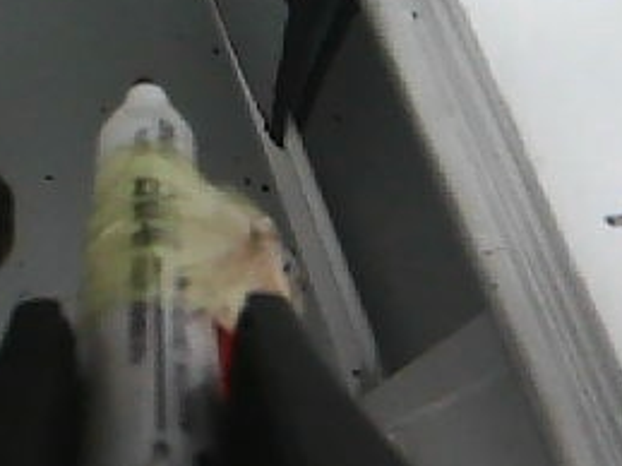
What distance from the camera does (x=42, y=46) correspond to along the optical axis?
117.8cm

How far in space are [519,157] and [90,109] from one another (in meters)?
0.964

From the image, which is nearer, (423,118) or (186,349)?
(186,349)

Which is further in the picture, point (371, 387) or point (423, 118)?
point (371, 387)

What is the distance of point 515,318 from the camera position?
245 mm

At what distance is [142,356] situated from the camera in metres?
0.105

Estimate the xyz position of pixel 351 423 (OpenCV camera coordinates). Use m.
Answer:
(0.003, 0.014, 0.094)

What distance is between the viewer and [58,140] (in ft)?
3.789

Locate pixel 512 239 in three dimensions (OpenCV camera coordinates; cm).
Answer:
(4.0, 0.1, 24.7)

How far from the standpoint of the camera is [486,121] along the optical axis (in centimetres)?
25.0

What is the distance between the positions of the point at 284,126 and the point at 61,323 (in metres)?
0.530

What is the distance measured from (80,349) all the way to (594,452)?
155 mm

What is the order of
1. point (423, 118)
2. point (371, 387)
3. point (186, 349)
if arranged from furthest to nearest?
point (371, 387)
point (423, 118)
point (186, 349)

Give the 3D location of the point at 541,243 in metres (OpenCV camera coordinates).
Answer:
(0.045, 0.002, 0.245)

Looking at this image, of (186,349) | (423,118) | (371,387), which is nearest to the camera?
(186,349)

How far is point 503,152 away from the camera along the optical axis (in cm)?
24.8

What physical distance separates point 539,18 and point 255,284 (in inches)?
5.53

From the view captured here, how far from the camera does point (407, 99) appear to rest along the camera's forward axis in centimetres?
25.7

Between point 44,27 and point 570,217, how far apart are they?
3.332ft

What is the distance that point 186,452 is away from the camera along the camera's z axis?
9.7 centimetres

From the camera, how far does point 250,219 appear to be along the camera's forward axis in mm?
134

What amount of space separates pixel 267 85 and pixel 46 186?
57.7 cm
